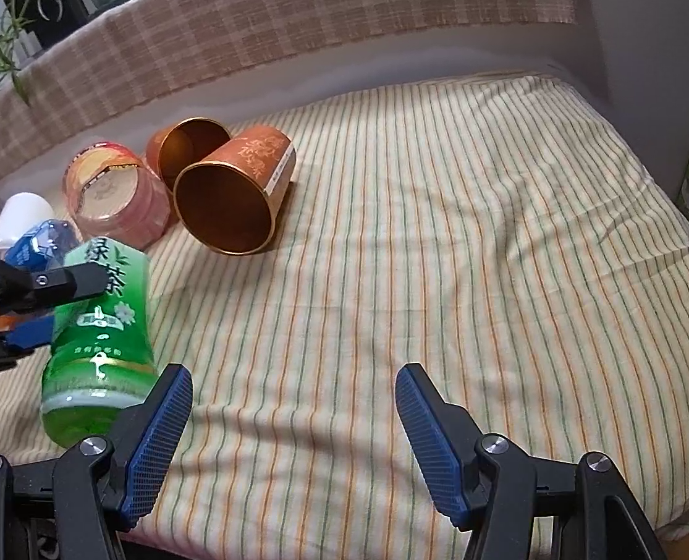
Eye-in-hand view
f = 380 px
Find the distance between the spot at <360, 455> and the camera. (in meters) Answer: 0.16 meters
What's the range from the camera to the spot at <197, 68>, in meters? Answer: 0.36 meters
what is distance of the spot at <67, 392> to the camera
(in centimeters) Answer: 13 centimeters
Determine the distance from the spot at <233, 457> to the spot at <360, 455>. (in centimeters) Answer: 6 centimeters
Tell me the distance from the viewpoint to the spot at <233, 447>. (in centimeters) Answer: 17 centimeters
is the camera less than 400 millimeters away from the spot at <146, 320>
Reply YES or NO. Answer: YES
